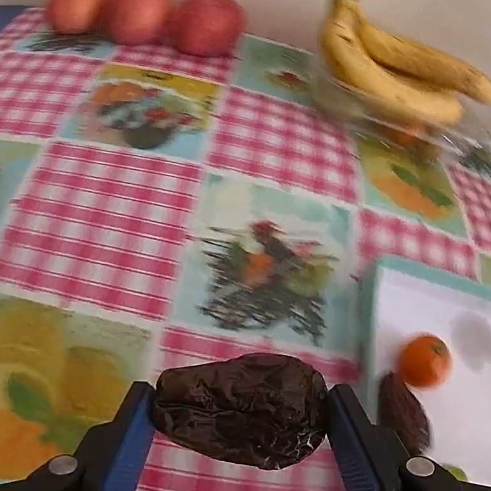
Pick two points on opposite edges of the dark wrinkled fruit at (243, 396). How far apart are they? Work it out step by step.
Physical size ~ 3.5 cm
Edges: (231, 463), (251, 353)
Apparent size = sqrt((251 - 231)**2 + (463 - 353)**2) = 112 px
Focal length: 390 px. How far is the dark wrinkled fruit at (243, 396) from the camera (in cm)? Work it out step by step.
Distance = focal length * physical size / apparent size = 390 * 3.5 / 112 = 12.2 cm
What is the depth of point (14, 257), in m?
0.22
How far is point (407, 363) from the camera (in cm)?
22.5
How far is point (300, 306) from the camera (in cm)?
25.0
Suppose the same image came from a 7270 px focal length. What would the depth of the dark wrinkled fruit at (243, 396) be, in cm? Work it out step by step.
Distance = focal length * physical size / apparent size = 7270 * 3.5 / 112 = 227.2 cm
